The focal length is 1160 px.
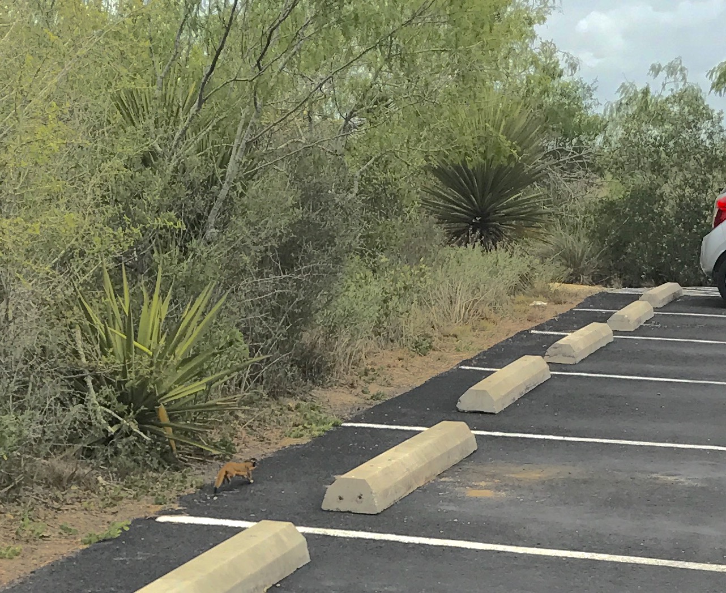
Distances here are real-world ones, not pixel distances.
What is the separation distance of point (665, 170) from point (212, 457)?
1468 cm

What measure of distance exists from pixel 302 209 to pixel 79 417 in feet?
11.1

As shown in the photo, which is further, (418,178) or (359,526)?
(418,178)

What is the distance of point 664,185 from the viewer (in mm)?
20234

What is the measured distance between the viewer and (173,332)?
761 cm

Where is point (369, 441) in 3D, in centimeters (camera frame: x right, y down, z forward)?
(5, 103, 824)

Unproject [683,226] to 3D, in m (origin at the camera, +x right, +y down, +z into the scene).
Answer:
(5.55, -1.22, 20.06)

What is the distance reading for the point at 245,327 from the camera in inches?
369

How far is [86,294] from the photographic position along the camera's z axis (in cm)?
761

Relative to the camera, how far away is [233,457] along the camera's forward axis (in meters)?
7.73

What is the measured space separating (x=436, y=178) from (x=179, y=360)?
12.9 metres

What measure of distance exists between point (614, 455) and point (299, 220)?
334 cm

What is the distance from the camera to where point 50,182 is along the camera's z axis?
6.60 meters

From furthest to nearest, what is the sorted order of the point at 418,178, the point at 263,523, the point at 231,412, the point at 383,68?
the point at 418,178
the point at 383,68
the point at 231,412
the point at 263,523

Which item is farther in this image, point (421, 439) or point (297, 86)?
point (297, 86)

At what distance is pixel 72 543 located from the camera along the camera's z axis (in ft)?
19.1

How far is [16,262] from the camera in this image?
21.3 ft

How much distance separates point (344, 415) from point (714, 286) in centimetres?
1300

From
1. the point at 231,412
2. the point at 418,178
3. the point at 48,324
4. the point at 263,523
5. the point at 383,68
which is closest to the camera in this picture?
the point at 263,523

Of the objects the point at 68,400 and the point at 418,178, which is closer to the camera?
the point at 68,400

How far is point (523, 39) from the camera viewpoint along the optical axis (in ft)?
53.7

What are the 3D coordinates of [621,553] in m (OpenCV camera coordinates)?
(1.29, 1.28, 5.75)

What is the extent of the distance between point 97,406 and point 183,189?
2389 mm
